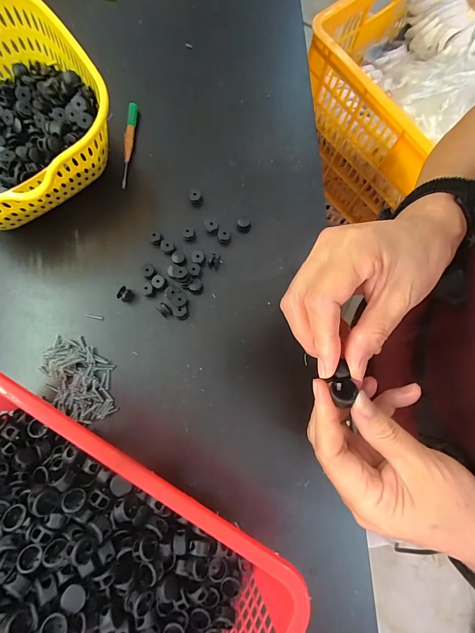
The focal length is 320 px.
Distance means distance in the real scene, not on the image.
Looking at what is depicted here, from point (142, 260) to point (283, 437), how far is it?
8.61 inches

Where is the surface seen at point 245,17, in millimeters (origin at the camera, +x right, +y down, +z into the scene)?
(10, -371, 391)

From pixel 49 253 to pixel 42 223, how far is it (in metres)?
0.03

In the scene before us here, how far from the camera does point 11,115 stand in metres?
0.30

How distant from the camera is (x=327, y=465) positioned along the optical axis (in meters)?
0.19

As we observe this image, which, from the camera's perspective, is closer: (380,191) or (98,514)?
(98,514)

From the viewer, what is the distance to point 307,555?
27.6cm

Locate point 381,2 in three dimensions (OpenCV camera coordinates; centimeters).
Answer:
(28.5, -62.1, 62.4)

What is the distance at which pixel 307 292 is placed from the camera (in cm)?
18.4

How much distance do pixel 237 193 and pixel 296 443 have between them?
0.26 m

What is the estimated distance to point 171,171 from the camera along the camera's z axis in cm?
34.0

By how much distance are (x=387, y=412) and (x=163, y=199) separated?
0.29 meters

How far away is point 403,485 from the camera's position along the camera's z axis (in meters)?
0.18

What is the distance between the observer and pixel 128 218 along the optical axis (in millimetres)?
331

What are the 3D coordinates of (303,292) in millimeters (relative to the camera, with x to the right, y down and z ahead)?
(40, -15, 189)

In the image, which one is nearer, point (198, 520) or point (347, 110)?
point (198, 520)

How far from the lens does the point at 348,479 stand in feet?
0.60

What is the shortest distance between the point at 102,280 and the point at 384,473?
11.28 inches

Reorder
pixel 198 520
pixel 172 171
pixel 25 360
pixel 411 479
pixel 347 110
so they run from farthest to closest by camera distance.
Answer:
pixel 347 110 > pixel 172 171 > pixel 25 360 > pixel 198 520 > pixel 411 479

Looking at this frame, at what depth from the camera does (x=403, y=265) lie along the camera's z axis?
18.4 centimetres

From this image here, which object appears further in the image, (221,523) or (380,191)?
(380,191)

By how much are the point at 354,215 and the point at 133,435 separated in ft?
2.34

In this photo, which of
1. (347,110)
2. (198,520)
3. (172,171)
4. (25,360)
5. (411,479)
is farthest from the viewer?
(347,110)
